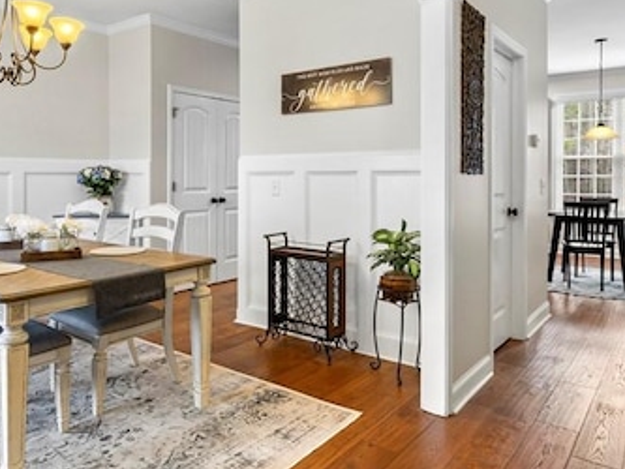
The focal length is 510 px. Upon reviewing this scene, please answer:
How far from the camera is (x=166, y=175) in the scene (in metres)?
4.87

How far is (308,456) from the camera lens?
2219mm

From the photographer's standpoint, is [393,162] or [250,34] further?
[250,34]

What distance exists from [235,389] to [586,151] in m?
7.00

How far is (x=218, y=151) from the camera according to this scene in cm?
538

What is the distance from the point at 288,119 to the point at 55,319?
2010 millimetres

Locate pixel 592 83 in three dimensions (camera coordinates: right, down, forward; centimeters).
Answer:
(406, -224, 752)

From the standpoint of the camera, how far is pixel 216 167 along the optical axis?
17.6 feet

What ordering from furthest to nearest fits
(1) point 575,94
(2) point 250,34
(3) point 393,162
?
(1) point 575,94 → (2) point 250,34 → (3) point 393,162

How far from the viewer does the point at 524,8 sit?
3.59 m

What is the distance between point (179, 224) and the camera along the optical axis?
298cm

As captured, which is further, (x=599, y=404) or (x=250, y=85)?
(x=250, y=85)

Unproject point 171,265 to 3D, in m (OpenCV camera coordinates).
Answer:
(-0.66, 0.13, 2.39)

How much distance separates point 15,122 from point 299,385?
343 cm

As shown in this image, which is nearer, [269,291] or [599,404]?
[599,404]

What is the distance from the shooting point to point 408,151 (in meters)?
3.17

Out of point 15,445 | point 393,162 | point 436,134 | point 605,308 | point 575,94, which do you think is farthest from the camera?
point 575,94

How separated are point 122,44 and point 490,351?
166 inches

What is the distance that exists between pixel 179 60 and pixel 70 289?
350cm

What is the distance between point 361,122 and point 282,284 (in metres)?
1.20

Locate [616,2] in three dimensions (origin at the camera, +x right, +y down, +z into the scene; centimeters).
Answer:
(268, -207, 450)

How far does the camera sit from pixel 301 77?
356cm

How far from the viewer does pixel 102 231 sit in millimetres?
3478
